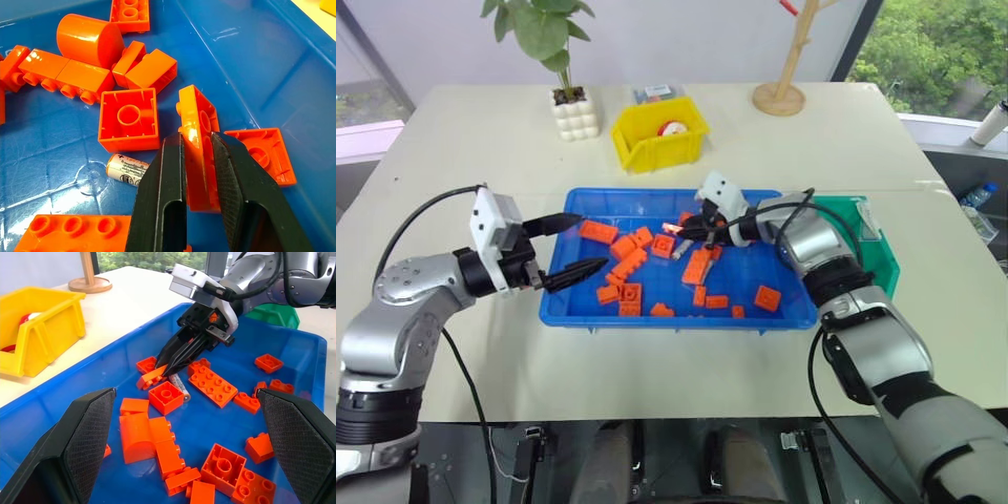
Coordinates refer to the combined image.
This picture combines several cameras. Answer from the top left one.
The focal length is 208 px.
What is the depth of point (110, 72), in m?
0.137
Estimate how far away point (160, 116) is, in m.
0.138
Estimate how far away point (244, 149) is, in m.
0.077
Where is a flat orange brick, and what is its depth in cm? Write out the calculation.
Position in the image: (198, 117)
Opposite edges: (195, 87), (204, 211)
Size in the image = √((204 − 195)² + (211 − 87)²) = 124 px
True size ≈ 6.3 cm
Depth = focal length × true size / size in the image = 208 × 6.3 / 124 = 10.6 cm
